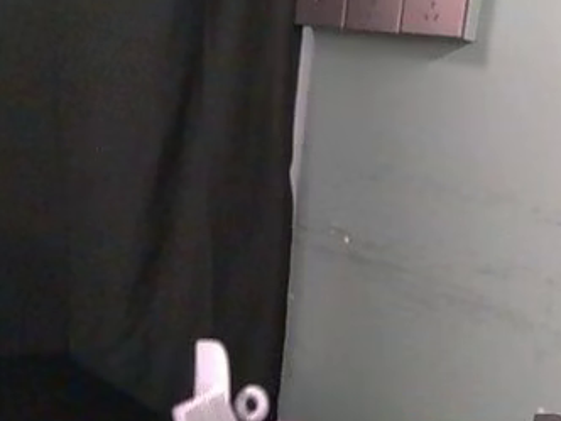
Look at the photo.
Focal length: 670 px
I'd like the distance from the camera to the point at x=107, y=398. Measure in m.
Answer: Approx. 0.83 m
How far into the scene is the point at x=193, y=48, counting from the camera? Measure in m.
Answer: Approx. 0.89 m
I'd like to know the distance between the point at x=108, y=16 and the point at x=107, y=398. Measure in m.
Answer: Approx. 0.46 m
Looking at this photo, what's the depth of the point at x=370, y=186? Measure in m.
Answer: Approx. 0.91 m
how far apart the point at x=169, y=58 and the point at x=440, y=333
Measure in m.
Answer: Approx. 0.50 m
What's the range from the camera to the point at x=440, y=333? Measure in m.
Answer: Approx. 0.87 m
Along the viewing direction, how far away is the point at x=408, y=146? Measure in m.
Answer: Approx. 0.87 m
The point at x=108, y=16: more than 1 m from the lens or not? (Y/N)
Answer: N
